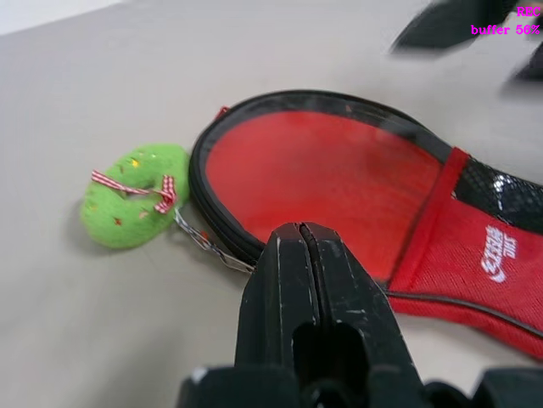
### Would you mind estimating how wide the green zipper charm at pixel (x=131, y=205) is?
0.065 m.

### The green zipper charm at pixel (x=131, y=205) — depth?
0.182 m.

